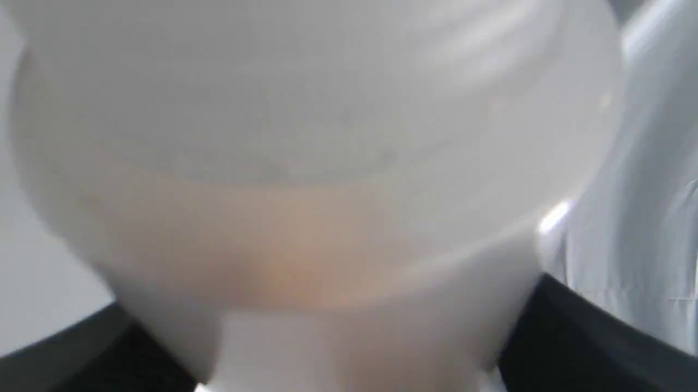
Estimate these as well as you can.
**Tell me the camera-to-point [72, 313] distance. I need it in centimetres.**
24.6

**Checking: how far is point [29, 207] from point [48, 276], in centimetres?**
3.5

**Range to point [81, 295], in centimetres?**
24.9

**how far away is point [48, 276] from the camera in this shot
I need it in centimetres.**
23.6

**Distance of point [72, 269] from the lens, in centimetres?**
24.5

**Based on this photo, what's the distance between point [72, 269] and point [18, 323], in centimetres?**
3.3

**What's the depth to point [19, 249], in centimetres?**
22.4

